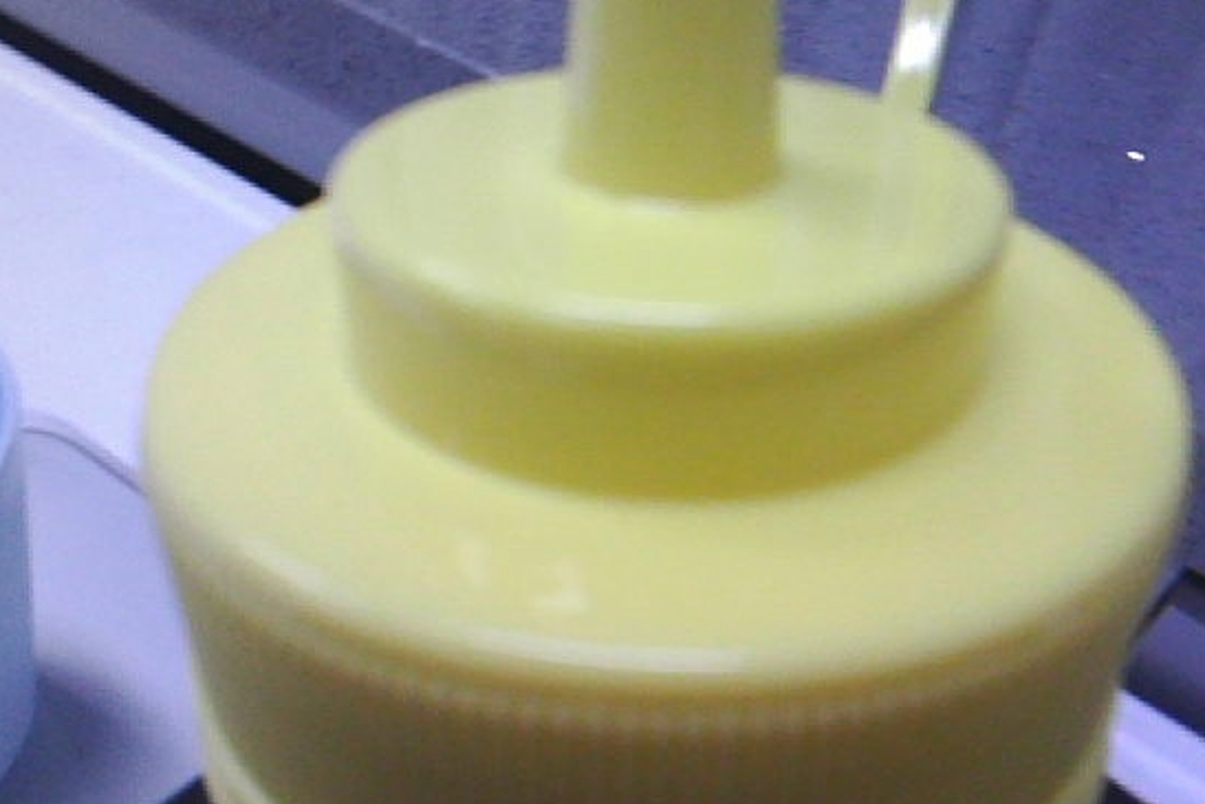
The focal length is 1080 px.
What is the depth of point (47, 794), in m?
0.206
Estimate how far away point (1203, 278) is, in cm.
32.0
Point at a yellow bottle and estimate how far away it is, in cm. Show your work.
Location: (672, 498)
Edges: (150, 477), (1184, 477)
Span in the image = 1184 - 150 = 1034 px
True span ≈ 5.5 cm
Depth = focal length * true span / span in the image = 1080 * 5.5 / 1034 = 5.7 cm
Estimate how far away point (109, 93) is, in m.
0.462
